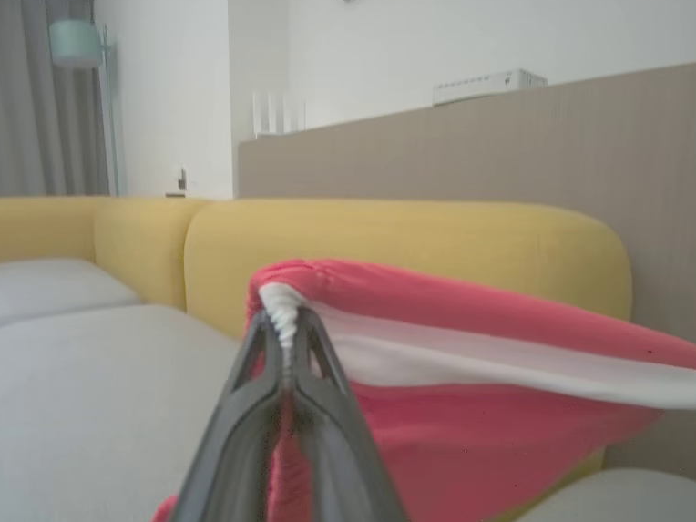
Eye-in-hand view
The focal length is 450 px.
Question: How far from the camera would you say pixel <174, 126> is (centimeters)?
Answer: 207.6 cm

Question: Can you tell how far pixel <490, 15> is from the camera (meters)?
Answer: 1.213 m

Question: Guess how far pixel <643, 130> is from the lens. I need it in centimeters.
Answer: 75.8 cm

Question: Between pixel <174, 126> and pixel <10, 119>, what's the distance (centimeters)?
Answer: 151.2 cm

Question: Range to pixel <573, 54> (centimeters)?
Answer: 107.7 cm

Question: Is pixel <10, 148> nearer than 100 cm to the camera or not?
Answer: No

